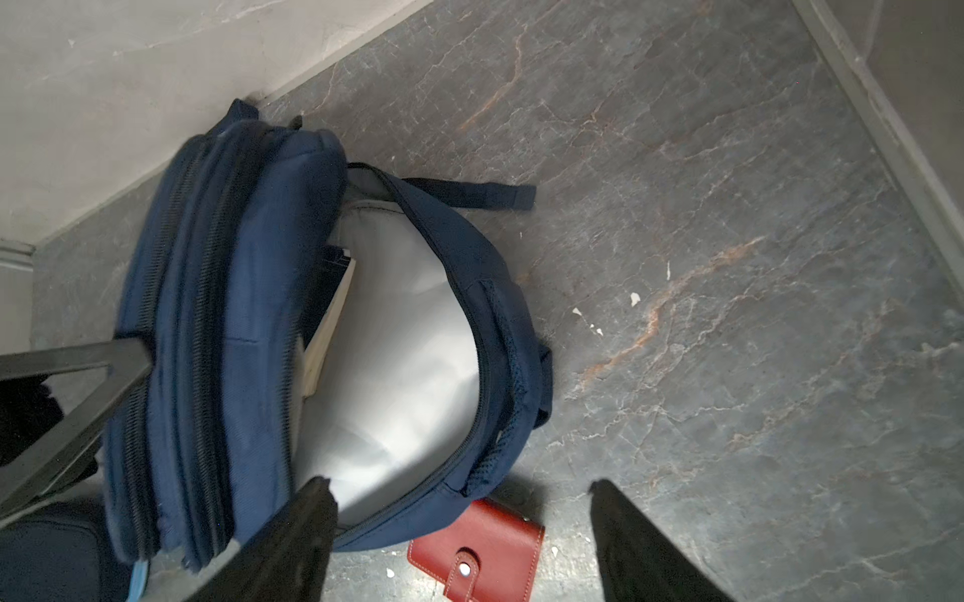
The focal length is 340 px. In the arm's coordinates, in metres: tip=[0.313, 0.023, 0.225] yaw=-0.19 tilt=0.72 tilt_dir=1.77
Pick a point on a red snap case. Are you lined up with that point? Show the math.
Red snap case: at (477, 548)
Spot straight below the gripper: (546, 412)
Offset right in the image: about -0.056 m
Offset up in the image: about -0.098 m
Image right, in the arm's axes = (cos(yaw), sin(yaw)) = (cos(-0.19), sin(-0.19)) = (0.982, -0.189)
Image up, in the arm's axes = (-sin(yaw), cos(yaw)) = (0.189, 0.982)
Move = offset right * image right + offset up * image up = -0.056 * (0.982, -0.189) + (-0.098) * (0.189, 0.982) = (-0.074, -0.086) m
Goal = tip + move = (0.313, 0.023) + (-0.074, -0.086) = (0.239, -0.063) m
Length of the move = sqrt((-0.074)^2 + (-0.086)^2) = 0.113 m
Lined up (within 0.02 m)? 0.113 >= 0.02, so no
